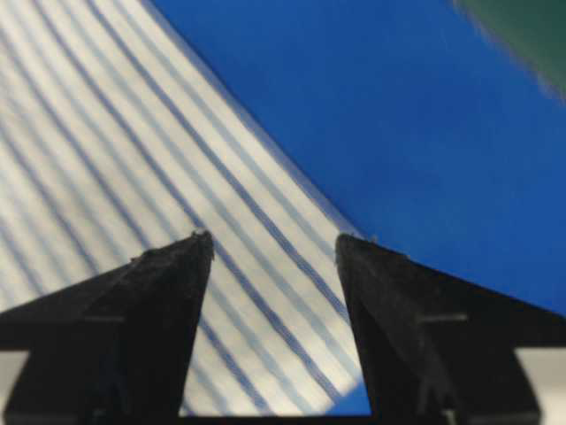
* **farther from lens, pixel <563, 148> or pixel <523, 319>:** Pixel <563, 148>.
* **sensor-to-pixel <559, 57> distance:** 318 mm.
* **pixel <60, 233> depth (from camera):** 291 mm.
